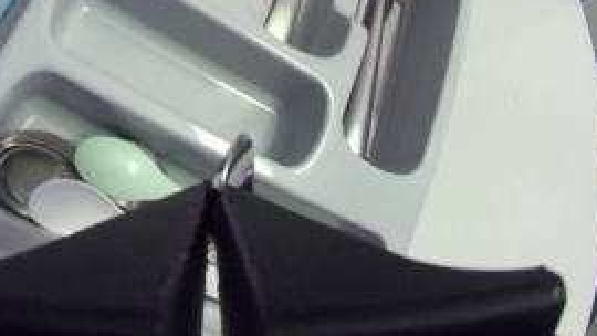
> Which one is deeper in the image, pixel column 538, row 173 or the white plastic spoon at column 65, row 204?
Pixel column 538, row 173
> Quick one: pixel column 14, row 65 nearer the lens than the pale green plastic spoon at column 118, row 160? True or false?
True
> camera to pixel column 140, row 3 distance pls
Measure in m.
0.196 m
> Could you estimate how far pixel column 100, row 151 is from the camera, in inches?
7.6 in
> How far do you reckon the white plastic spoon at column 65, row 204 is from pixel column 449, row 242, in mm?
238 mm
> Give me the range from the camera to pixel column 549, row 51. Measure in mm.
419 mm
